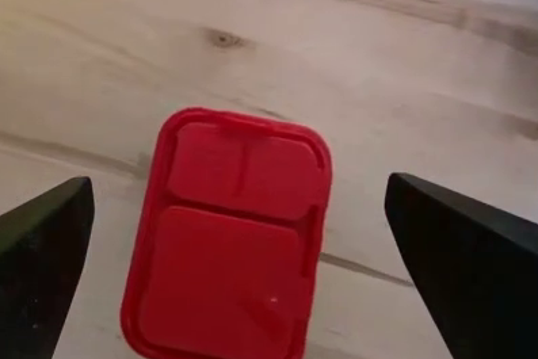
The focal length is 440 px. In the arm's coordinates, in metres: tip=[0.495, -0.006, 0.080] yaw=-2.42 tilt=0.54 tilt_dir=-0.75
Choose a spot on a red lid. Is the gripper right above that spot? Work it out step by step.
Red lid: at (218, 294)
Where the gripper would land: (252, 200)
Offset right in the picture ~ -0.008 m
Offset up in the picture ~ -0.023 m
Picture right, in the arm's axes = (cos(yaw), sin(yaw)) = (cos(-2.42), sin(-2.42)) = (-0.751, -0.661)
Picture up, in the arm's axes = (-sin(yaw), cos(yaw)) = (0.661, -0.751)
Move = offset right * picture right + offset up * picture up = -0.008 * (-0.751, -0.661) + (-0.023) * (0.661, -0.751) = (-0.009, 0.023) m
New position = tip + move = (0.495, -0.006) + (-0.009, 0.023) = (0.486, 0.017) m
Distance to move = sqrt((-0.009)**2 + 0.023**2) = 0.025 m
Lined up (within 0.02 m)? 0.025 >= 0.02, so no
